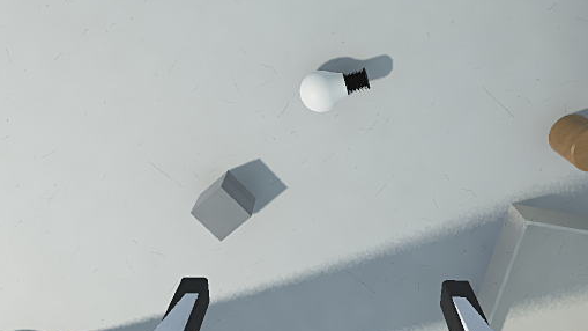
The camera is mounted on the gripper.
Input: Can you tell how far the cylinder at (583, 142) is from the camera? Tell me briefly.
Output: 0.353 meters.
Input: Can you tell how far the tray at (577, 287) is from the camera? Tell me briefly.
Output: 0.439 meters.
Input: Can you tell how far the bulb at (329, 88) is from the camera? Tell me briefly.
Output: 0.358 meters.
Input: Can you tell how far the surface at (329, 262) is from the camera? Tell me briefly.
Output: 0.443 meters.
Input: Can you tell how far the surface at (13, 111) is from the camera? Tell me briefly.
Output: 0.404 meters.
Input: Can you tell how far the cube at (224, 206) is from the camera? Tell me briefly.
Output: 0.389 meters.
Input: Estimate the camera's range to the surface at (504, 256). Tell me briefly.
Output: About 0.412 meters.
